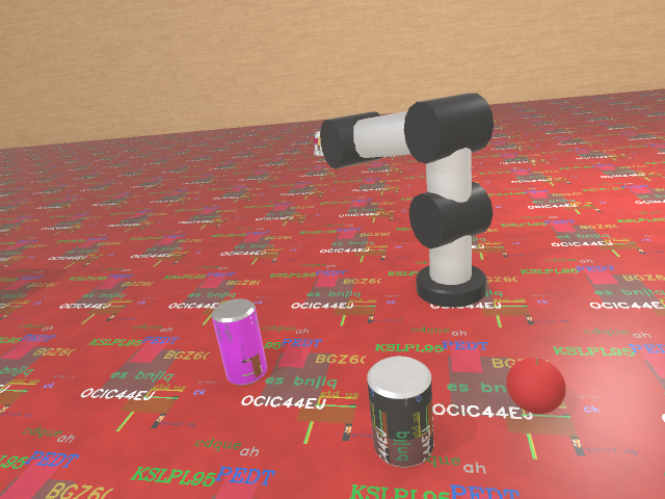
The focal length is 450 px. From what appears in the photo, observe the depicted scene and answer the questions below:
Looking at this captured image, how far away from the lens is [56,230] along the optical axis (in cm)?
162.7

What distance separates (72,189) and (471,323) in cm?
216.6

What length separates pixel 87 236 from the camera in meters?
1.517

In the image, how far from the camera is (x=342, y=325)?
0.838 meters

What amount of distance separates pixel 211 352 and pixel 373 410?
1.249 ft

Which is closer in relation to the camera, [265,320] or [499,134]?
[265,320]

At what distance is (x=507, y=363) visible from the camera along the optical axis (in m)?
0.690

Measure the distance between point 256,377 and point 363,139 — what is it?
49.3 cm

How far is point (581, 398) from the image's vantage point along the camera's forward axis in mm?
608

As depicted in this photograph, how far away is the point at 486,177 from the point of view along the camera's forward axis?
64.82 inches

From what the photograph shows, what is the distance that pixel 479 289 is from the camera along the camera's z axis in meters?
0.850

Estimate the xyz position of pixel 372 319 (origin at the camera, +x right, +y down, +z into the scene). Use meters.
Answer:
(0.074, 0.131, 0.846)

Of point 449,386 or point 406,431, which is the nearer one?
point 406,431

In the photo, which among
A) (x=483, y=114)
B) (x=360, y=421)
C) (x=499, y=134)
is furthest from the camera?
(x=499, y=134)

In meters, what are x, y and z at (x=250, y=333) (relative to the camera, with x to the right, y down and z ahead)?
(-0.123, 0.126, 0.683)

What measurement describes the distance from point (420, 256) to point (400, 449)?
24.09 inches

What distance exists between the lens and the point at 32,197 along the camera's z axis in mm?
2204
